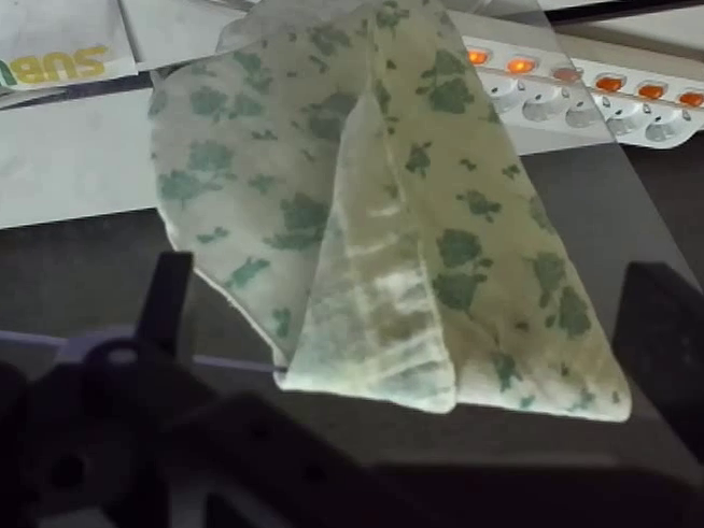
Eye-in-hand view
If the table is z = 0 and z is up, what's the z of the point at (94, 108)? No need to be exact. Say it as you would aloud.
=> Zero inches
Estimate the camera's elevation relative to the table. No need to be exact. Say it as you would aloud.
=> Twenty inches
